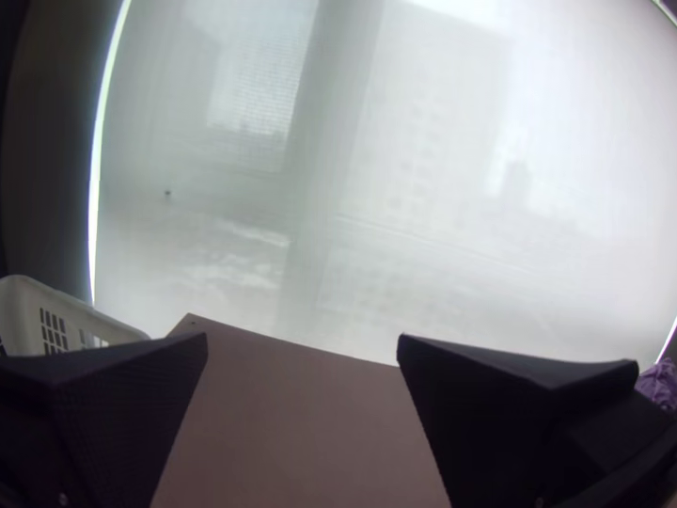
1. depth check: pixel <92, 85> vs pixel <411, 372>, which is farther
pixel <92, 85>
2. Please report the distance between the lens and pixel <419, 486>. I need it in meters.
0.316 m
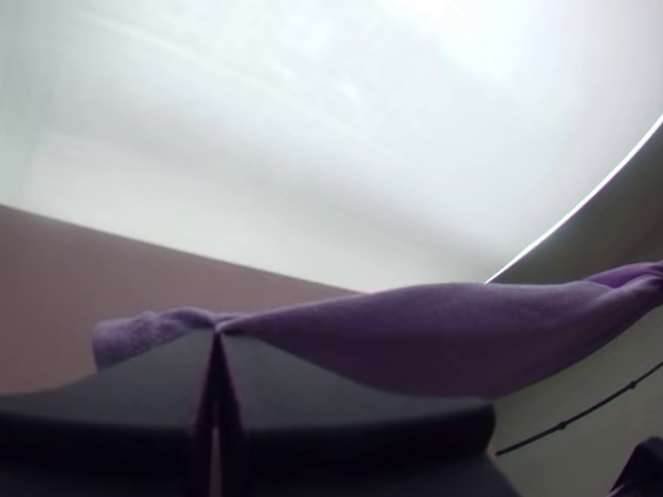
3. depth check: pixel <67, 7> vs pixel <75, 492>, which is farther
pixel <67, 7>
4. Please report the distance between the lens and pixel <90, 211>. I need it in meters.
0.590 m
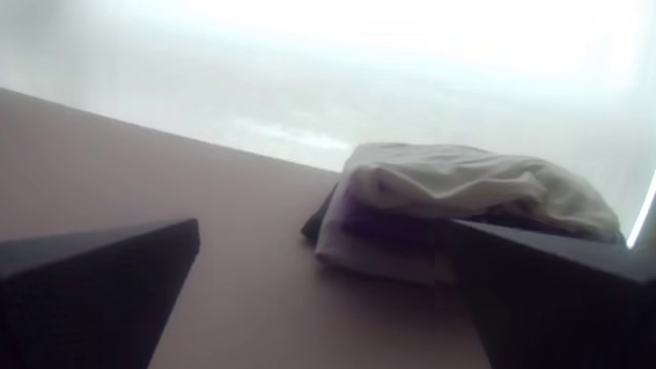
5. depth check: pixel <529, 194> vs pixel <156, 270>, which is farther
pixel <529, 194>
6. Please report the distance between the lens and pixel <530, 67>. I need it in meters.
0.598 m
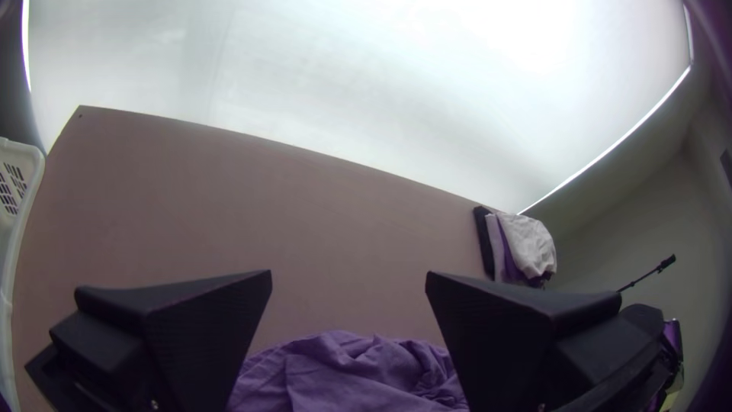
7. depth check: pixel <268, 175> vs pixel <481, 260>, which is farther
pixel <481, 260>
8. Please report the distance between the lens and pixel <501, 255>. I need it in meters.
0.524 m
